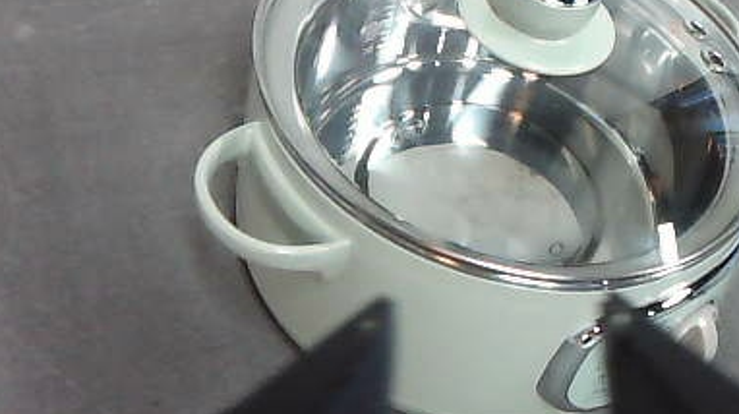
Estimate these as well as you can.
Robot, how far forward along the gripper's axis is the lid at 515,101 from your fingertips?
Approx. 0.362 m.
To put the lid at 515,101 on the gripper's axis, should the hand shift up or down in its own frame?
Down.
